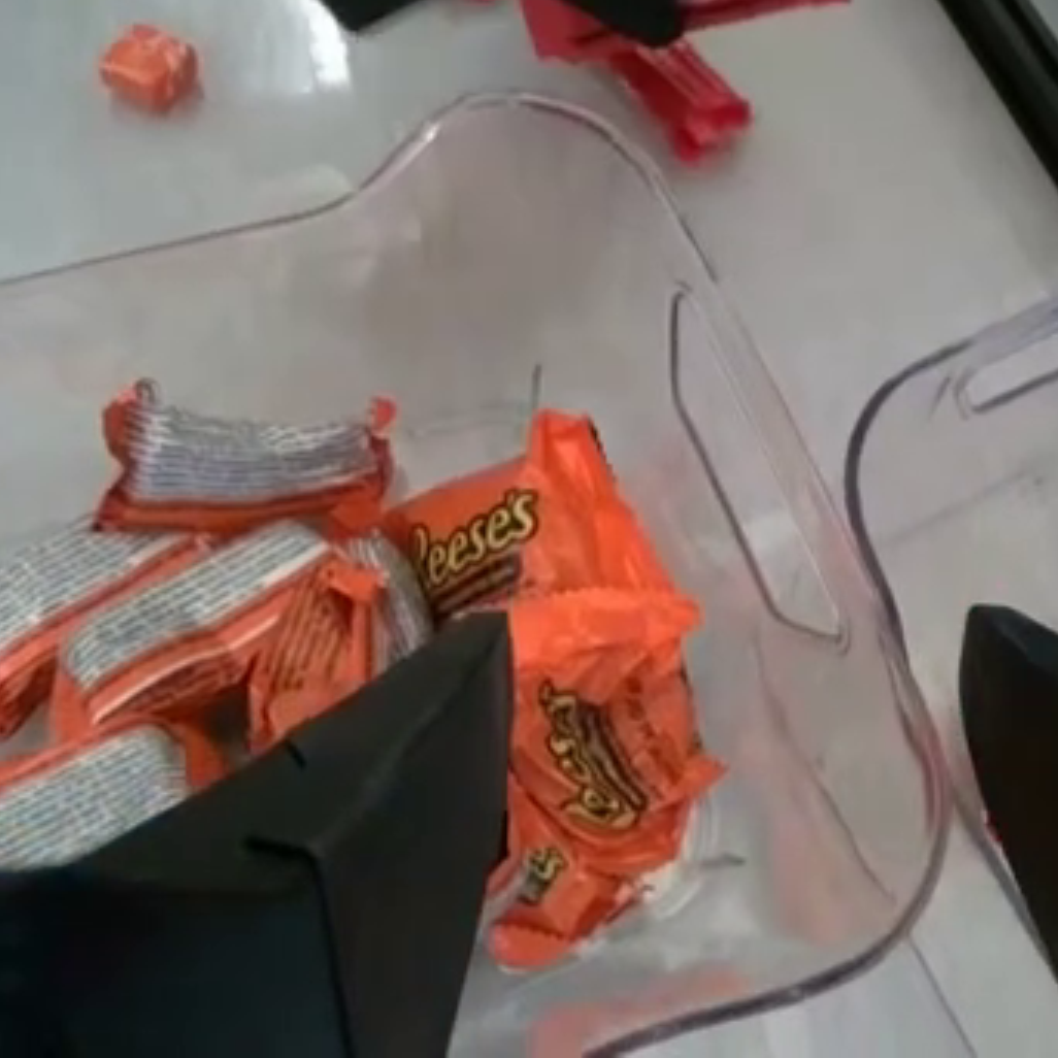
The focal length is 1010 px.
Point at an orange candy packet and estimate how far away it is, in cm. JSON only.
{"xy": [218, 474], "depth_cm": 22.9}
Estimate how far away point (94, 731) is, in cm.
19.8
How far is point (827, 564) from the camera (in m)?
0.178
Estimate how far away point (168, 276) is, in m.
0.291
